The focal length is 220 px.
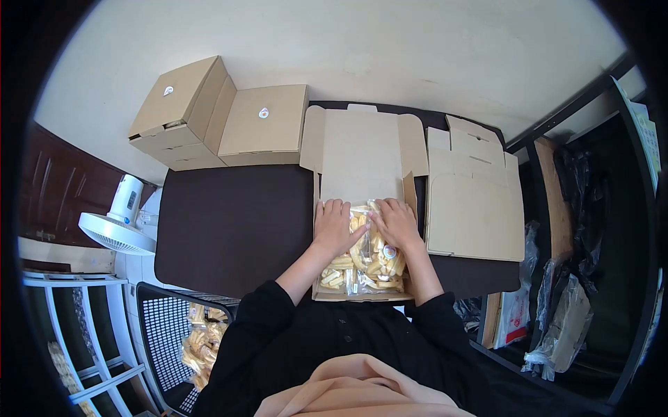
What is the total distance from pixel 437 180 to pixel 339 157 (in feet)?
0.849

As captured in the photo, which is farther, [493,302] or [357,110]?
[493,302]

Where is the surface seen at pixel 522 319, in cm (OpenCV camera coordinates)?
(92.7, 52.7, 74.0)

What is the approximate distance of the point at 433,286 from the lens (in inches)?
13.94

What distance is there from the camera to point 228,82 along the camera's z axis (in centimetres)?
40.7

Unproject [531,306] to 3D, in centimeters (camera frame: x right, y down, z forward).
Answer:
(100.0, 47.0, 74.9)

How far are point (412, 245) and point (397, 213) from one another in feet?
0.253

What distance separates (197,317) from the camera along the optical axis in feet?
2.125

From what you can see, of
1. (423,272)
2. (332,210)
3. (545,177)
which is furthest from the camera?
(545,177)

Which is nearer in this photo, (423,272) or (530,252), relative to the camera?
(423,272)

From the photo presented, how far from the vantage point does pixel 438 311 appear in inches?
12.66

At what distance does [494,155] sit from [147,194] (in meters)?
2.333

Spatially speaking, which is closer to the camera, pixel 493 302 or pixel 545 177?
pixel 545 177

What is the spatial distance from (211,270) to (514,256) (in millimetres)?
822

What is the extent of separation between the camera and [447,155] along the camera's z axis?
512 mm

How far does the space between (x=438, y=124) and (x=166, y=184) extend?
2.778ft

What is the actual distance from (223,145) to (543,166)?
0.991 m

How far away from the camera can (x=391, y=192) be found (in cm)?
52.1

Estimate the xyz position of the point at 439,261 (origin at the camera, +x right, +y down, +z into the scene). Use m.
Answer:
(0.226, 0.102, 0.479)

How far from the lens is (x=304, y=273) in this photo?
34.2cm

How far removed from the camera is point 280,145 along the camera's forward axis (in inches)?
17.52

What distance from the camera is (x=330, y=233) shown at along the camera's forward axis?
38.4 centimetres

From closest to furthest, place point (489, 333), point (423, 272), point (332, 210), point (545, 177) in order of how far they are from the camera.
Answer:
1. point (423, 272)
2. point (332, 210)
3. point (545, 177)
4. point (489, 333)
